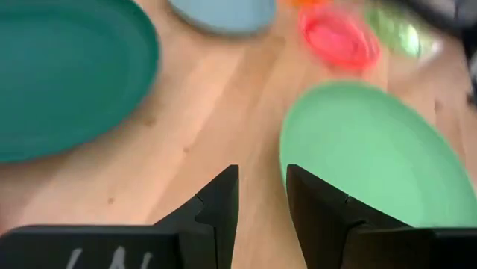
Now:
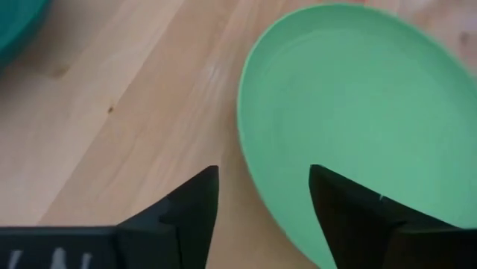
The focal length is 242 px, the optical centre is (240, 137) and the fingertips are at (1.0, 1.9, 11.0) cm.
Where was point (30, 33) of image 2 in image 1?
[141, 98]
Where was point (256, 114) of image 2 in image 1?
[288, 160]
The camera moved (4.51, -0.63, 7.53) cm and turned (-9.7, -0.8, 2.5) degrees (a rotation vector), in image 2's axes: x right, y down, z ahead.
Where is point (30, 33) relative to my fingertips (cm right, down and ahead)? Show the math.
In image 1: (141, 98)
Lens distortion: small
Corrected for the turn = (141, 98) rotated by (9.7, 0.8, -2.5) degrees = (138, 59)
Disparity in x = 138 − 30 = 108 px
Pixels from centre = 138 − 240 = -102 px
Depth = (focal length × move right − pixels from centre × move ahead) / disparity = (242 × 4.51 − (-102) × 7.53) / 108 = (1091.42 − (-768.06)) / 108 = 1859.48 / 108 = 17.2 cm
Right of the camera ≈ -15.1 cm
Down from the camera ≈ -7.4 cm
Offset = (right, down, depth) − fingertips = (-15.1, -7.4, 17.2) − (1.0, 1.9, 11.0) = (-16.1, -9.3, 6.2) cm
Between the fingers? no
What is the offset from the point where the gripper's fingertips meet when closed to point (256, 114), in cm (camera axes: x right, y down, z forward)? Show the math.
In image 1: (288, 160)
Lens distortion: small
Corrected for the turn = (288, 160) rotated by (9.7, 0.8, -2.5) degrees = (292, 117)
Disparity in x = 292 − 256 = 36 px
Pixels from centre = 292 − 240 = 52 px
Depth = (focal length × move right − pixels from centre × move ahead) / disparity = (242 × 4.51 − 52 × 7.53) / 36 = (1091.42 − 391.56) / 36 = 699.86 / 36 = 19.4 cm
Right of the camera = (x − centre x) × depth / focal length = (256 − 240) × 19.4 / 242 = 1.3 cm
Down from the camera = (y − centre y) × depth / focal length = (114 − 137) × 19.4 / 242 = -1.8 cm
Offset = (right, down, depth) − fingertips = (1.3, -1.8, 19.4) − (1.0, 1.9, 11.0) = (0.3, -3.7, 8.4) cm
Between the fingers? no
